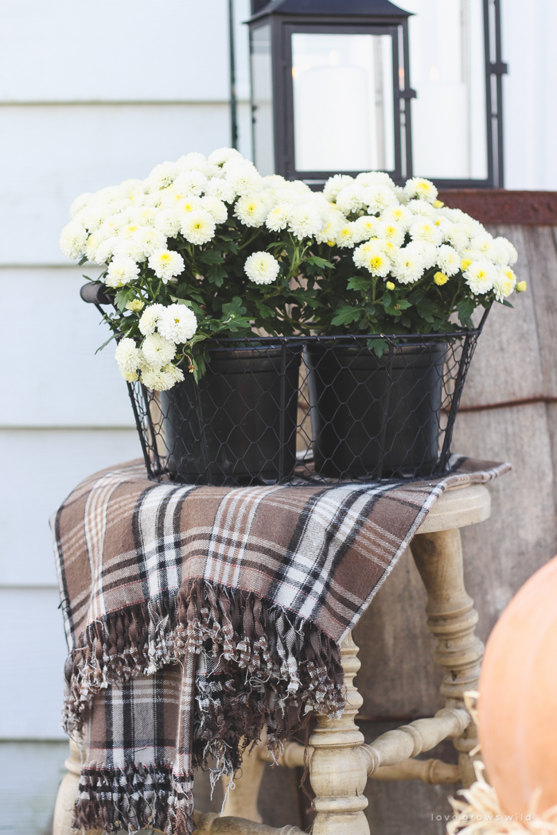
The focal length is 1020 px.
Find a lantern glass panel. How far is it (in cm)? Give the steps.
Position in the image: (262, 100)
Edge pixels: (259, 27), (265, 176)
Size in pixels = sqrt((265 - 259)**2 + (176 - 27)**2) = 149 px
Real size ~ 20.1 cm
Distance = focal length * real size / size in pixels = 1020 * 20.1 / 149 = 137.6 cm
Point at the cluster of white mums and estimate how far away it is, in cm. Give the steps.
Position in the image: (277, 207)
Edge pixels: (60, 245), (508, 241)
Size in pixels = sqrt((508 - 60)**2 + (245 - 241)**2) = 448 px
Real size ~ 47.6 cm
Distance = focal length * real size / size in pixels = 1020 * 47.6 / 448 = 108.4 cm
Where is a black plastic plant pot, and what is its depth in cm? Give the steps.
Position in the image: (234, 417)
Edge pixels: (177, 481), (301, 344)
Size in pixels = sqrt((301 - 177)**2 + (481 - 344)**2) = 185 px
Real size ~ 19.9 cm
Distance = focal length * real size / size in pixels = 1020 * 19.9 / 185 = 109.7 cm
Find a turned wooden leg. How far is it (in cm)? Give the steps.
Position in the image: (451, 628)
Edge pixels: (436, 533), (473, 781)
Size in pixels = sqrt((473 - 436)**2 + (781 - 533)**2) = 251 px
Real size ~ 31.1 cm
Distance = focal length * real size / size in pixels = 1020 * 31.1 / 251 = 126.4 cm
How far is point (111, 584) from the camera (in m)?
1.061
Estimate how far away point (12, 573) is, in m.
1.541
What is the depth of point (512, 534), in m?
1.485
